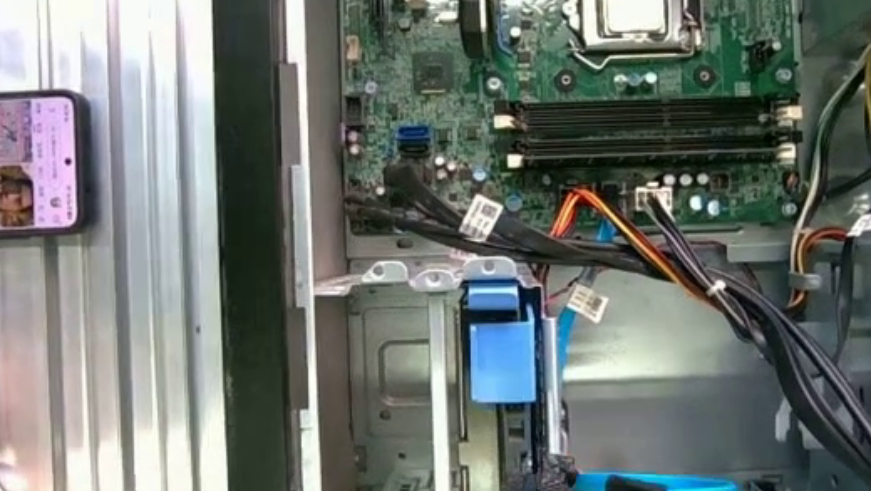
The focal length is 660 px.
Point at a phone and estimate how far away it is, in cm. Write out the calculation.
Position in the image: (19, 163)
Opposite edges: (26, 91), (26, 235)
Apparent size = 235 - 91 = 144 px
Actual size ≈ 8.0 cm
Distance from the camera = focal length × actual size / apparent size = 660 × 8.0 / 144 = 36.7 cm
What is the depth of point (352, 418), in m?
0.368
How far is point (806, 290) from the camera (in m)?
0.330
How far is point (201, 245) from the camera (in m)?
0.374
